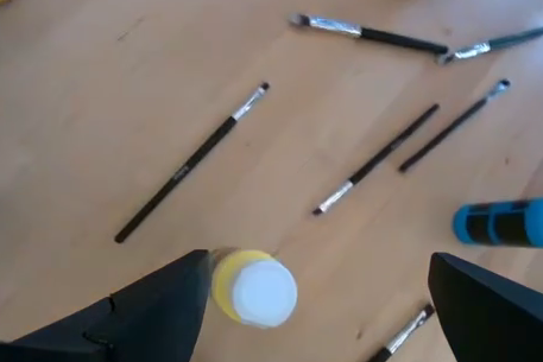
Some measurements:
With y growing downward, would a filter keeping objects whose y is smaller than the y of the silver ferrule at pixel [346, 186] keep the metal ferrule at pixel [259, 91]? Yes
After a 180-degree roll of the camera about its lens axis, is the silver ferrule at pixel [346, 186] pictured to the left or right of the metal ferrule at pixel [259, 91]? Left
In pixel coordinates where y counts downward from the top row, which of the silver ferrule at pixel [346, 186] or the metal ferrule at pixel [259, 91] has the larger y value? The silver ferrule
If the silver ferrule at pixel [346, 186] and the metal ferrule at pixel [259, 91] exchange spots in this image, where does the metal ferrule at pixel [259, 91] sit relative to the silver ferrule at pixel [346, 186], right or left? Right
